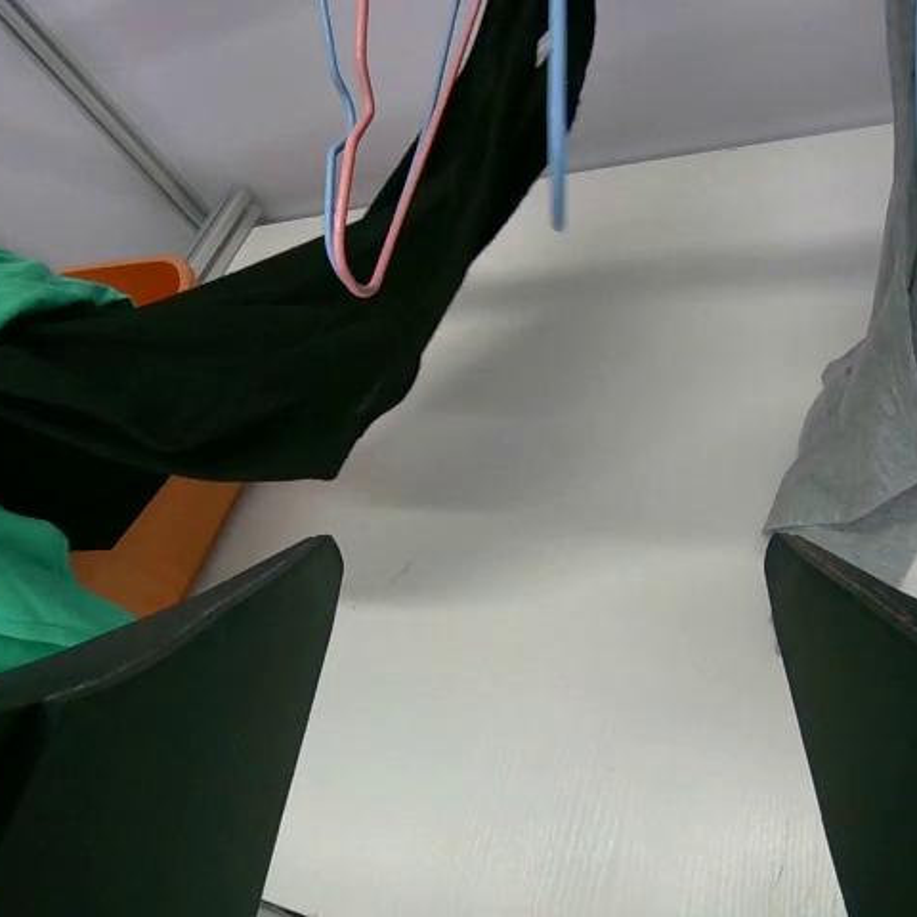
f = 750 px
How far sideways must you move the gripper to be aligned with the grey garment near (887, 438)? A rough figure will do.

Right by 16cm.

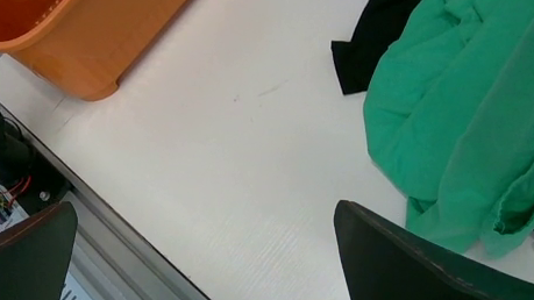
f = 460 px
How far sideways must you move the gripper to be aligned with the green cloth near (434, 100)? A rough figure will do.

Right by 22cm.

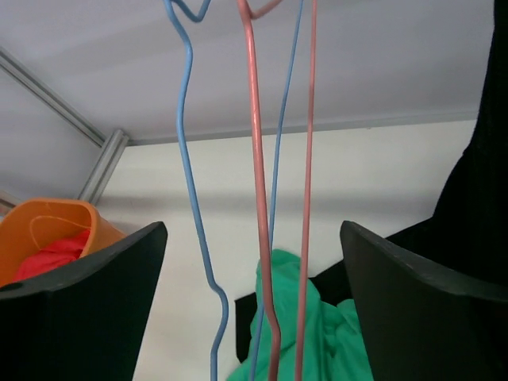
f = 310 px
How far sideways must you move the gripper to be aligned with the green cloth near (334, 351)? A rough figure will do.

Right by 10cm.

